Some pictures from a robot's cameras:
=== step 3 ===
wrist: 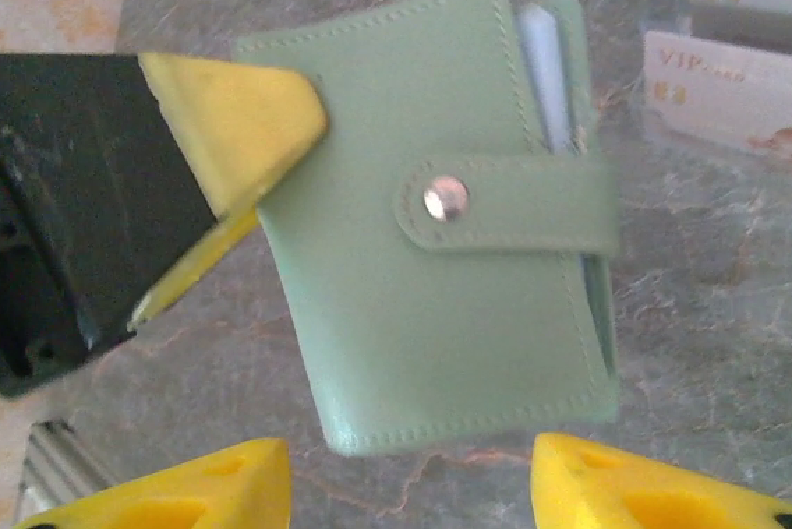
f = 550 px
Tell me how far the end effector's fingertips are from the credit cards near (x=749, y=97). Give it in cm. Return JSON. {"estimate_cm": 18.1}
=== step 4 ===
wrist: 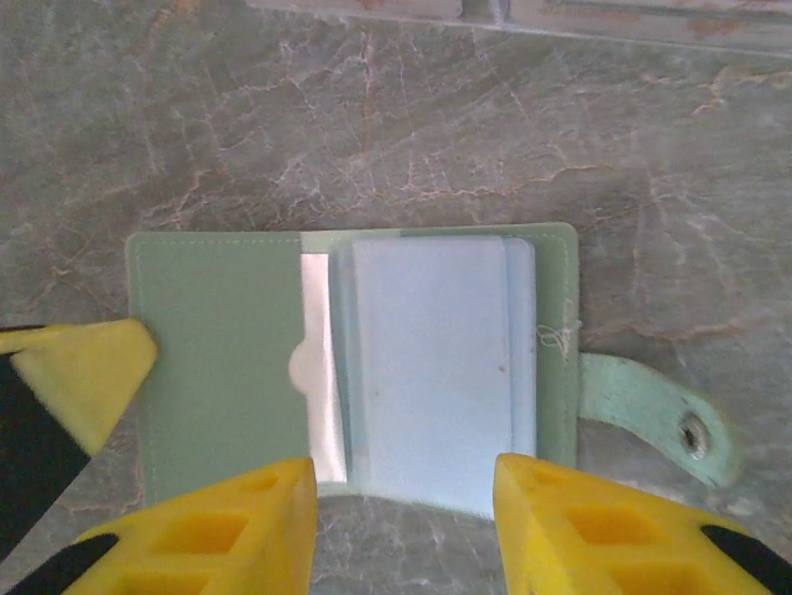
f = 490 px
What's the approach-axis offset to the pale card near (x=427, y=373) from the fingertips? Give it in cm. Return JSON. {"estimate_cm": 6.6}
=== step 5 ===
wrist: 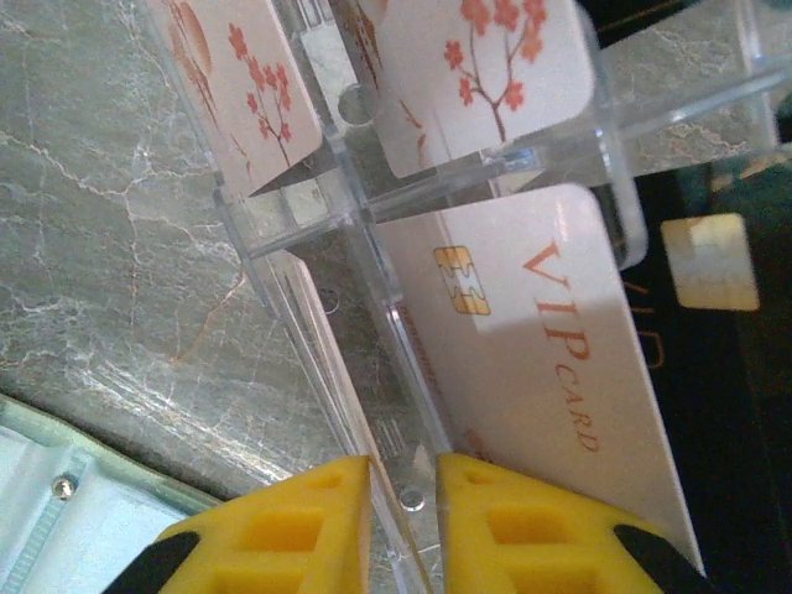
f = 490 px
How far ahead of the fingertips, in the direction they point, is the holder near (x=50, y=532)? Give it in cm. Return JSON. {"estimate_cm": 2.2}
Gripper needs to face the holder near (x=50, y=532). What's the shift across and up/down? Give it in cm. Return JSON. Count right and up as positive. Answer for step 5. {"right_cm": -9.8, "up_cm": -4.6}
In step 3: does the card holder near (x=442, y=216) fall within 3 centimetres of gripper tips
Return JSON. {"estimate": false}
